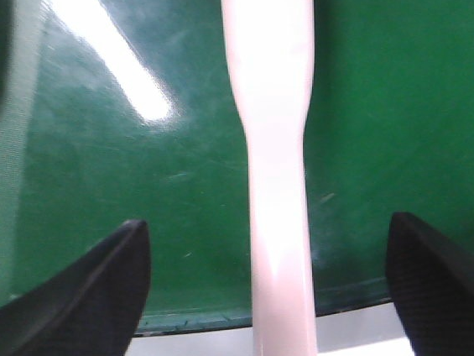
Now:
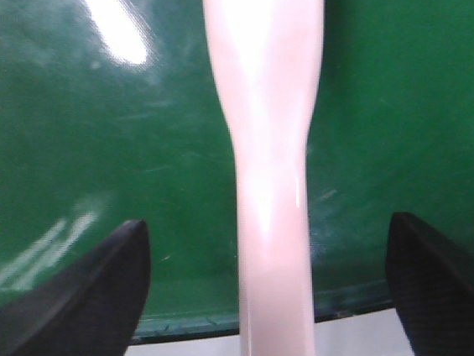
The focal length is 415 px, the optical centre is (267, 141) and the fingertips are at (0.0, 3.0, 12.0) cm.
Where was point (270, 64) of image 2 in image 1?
[274, 72]
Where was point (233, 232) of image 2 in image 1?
[245, 231]
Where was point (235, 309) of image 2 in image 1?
[247, 305]
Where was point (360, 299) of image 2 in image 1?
[359, 297]
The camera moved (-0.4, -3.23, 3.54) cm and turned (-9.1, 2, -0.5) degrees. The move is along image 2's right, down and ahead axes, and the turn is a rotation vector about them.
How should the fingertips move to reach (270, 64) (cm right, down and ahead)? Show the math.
Same point in image 1: (274, 72)
Lens distortion: small
Corrected for the turn = (274, 72) rotated by (9.1, -2, 0.5) degrees = (260, 2)
Parallax in y = 2 - 64 = -62 px
Pixels from centre = 2 - 141 = -139 px
Depth = (focal length * move down - pixels from centre * move ahead) / parallax = (415 * (-3.23) - (-139) * 3.54) / (-62) = (-1340.45 - (-492.06)) / (-62) = -848.39 / (-62) = 13.7 cm
Right of the camera = (x - centre x) * depth / focal length = (270 - 267) * 13.7 / 415 = 0.1 cm
Down from the camera = (y - centre y) * depth / focal length = (64 - 141) * 13.7 / 415 = -2.5 cm
From the fingertips = (right, down, depth) - fingertips = (0.1, -2.5, 13.7) - (0.0, 3.0, 12.0) = (0.1, -5.5, 1.7) cm
Would closing now pinch that exact spot? no
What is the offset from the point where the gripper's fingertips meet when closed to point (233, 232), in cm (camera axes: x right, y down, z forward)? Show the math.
Same point in image 1: (245, 231)
Lens distortion: small
Corrected for the turn = (245, 231) rotated by (9.1, -2, 0.5) degrees = (231, 164)
Parallax in y = 164 - 232 = -68 px
Pixels from centre = 164 - 141 = 23 px
Depth = (focal length * move down - pixels from centre * move ahead) / parallax = (415 * (-3.23) - 23 * 3.54) / (-68) = (-1340.45 - 81.42) / (-68) = -1421.87 / (-68) = 20.9 cm
Right of the camera = (x - centre x) * depth / focal length = (233 - 267) * 20.9 / 415 = -1.7 cm
Down from the camera = (y - centre y) * depth / focal length = (232 - 141) * 20.9 / 415 = 4.6 cm
From the fingertips = (right, down, depth) - fingertips = (-1.7, 4.6, 20.9) - (0.0, 3.0, 12.0) = (-1.7, 1.6, 8.9) cm
Would closing now pinch that exact spot? no
